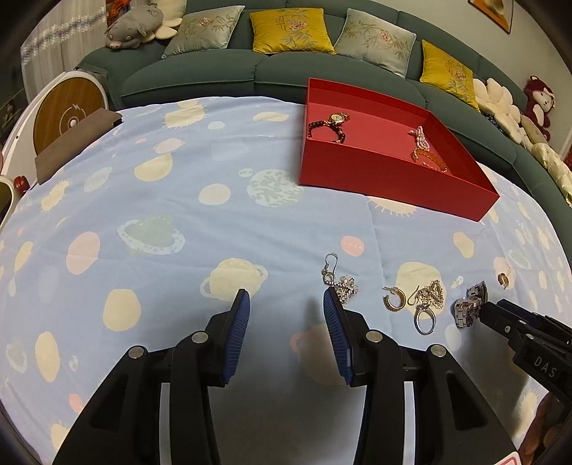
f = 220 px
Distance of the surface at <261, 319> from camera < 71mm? no
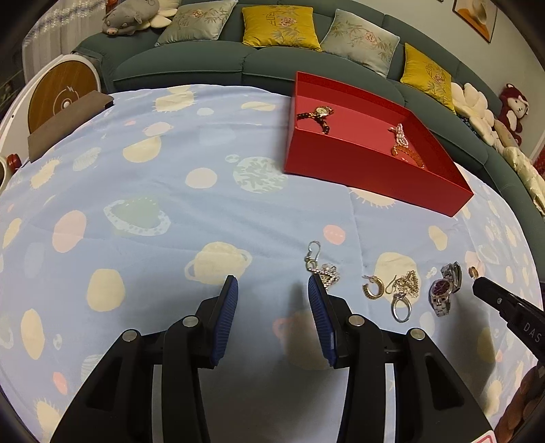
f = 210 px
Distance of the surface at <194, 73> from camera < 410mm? no
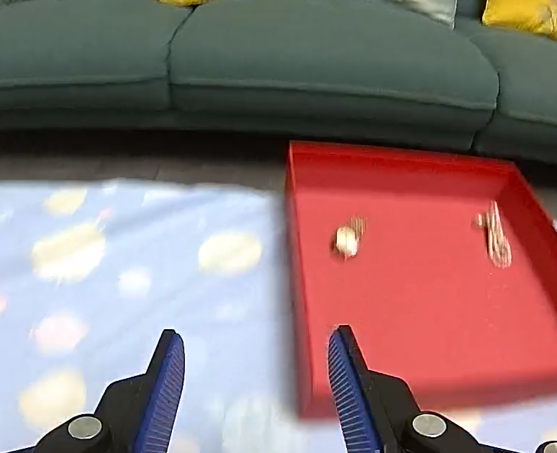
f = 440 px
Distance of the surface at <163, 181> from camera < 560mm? no
